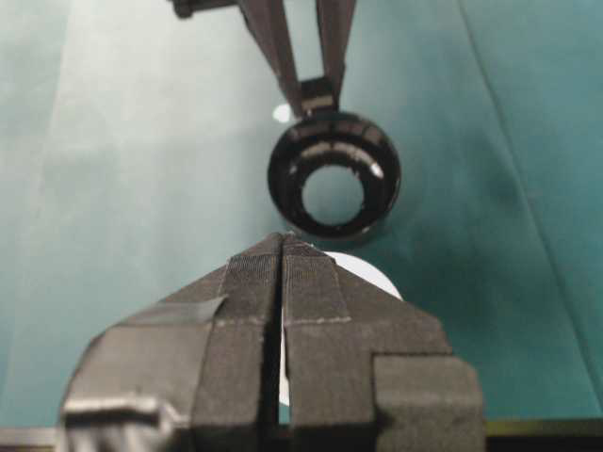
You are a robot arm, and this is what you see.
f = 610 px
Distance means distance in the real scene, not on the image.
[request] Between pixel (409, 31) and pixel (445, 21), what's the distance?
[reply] Approx. 3 cm
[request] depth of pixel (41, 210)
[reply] Approx. 42 cm
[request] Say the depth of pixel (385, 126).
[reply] Approx. 44 cm
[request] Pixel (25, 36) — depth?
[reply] Approx. 52 cm
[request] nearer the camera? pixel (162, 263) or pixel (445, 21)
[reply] Pixel (162, 263)
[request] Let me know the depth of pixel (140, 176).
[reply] Approx. 43 cm
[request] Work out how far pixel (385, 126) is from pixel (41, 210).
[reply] Approx. 25 cm
